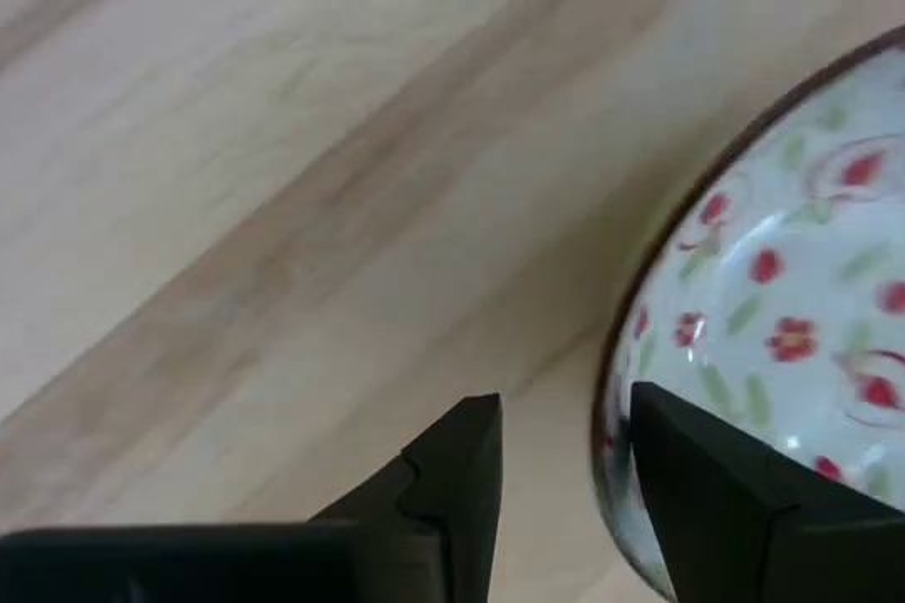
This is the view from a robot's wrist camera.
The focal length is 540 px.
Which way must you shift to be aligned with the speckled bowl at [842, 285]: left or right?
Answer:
right
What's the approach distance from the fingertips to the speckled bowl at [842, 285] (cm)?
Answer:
2.7
